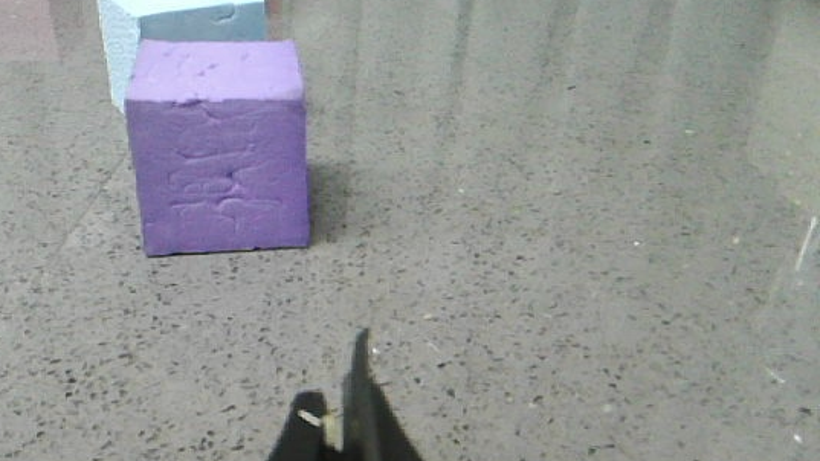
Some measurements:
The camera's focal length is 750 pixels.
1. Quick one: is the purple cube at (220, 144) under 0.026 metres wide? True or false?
false
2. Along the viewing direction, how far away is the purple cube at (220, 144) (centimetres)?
25.0 centimetres
